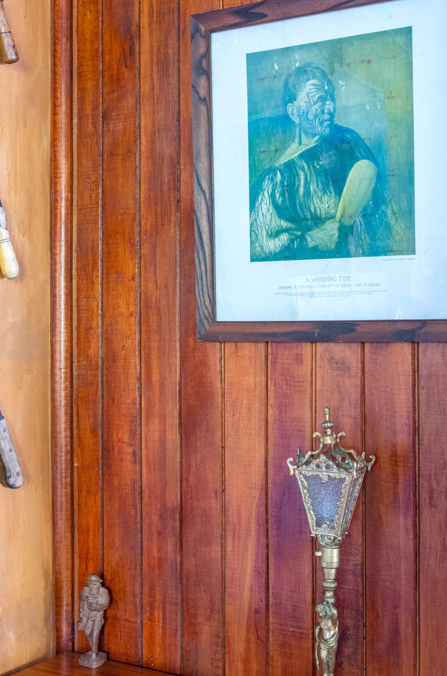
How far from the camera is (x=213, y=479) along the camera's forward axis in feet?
4.98

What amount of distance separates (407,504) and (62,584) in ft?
2.44

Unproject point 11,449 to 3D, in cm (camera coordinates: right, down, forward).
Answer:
(-40, 21, 154)

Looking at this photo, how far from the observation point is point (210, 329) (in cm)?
150

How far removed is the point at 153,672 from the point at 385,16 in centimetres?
126

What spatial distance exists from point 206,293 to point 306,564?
1.69ft

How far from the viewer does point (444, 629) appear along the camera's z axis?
4.31ft

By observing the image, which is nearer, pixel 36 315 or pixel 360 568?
pixel 360 568

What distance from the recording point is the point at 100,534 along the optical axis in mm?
1651

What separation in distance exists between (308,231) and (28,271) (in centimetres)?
58

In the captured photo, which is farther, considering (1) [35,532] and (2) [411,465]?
(1) [35,532]

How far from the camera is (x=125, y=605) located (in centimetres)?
162

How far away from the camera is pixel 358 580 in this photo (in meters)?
1.38

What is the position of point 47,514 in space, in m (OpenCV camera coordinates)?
(-0.36, 0.36, 1.66)

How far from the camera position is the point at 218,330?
150 centimetres

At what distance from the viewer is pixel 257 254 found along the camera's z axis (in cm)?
146

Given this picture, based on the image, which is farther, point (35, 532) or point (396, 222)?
point (35, 532)

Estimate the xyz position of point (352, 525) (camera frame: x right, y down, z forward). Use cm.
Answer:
(22, 32, 138)

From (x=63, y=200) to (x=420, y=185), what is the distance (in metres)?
0.74

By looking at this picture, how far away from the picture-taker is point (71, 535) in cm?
168

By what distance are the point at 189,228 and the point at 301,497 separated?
54 centimetres
